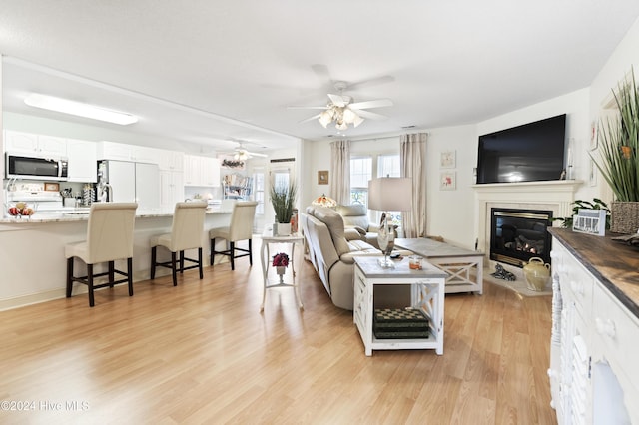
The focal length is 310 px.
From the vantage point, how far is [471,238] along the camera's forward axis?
17.5 feet

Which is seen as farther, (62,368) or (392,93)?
(392,93)

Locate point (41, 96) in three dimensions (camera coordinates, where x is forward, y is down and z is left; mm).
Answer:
(3904, -1486, 3553)

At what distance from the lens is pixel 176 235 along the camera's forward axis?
367 cm

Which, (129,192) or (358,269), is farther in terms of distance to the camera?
(129,192)

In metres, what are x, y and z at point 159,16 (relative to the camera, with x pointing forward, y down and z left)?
(2.18, -1.40, 1.14)

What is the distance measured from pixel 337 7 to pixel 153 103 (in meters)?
3.23

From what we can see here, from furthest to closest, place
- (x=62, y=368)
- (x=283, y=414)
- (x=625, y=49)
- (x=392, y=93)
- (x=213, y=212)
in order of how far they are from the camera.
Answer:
(x=213, y=212), (x=392, y=93), (x=625, y=49), (x=62, y=368), (x=283, y=414)

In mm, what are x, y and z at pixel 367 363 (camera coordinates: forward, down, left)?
(2100, 1039, -333)

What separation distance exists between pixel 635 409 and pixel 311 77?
328 centimetres

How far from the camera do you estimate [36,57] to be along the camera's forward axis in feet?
9.32

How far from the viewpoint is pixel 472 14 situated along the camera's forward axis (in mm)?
2109

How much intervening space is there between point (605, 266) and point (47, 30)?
3.66m

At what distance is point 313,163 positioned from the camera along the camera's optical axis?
7.02 m

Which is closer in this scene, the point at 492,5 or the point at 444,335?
the point at 492,5

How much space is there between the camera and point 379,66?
9.73 feet

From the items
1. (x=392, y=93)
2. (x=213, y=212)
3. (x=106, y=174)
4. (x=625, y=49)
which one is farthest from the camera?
(x=106, y=174)

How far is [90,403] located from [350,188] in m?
5.61

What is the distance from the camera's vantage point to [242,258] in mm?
5211

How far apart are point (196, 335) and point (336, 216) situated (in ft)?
5.15

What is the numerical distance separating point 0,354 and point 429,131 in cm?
609

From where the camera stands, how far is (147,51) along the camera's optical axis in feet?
8.85

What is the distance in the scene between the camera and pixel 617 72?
2574 millimetres
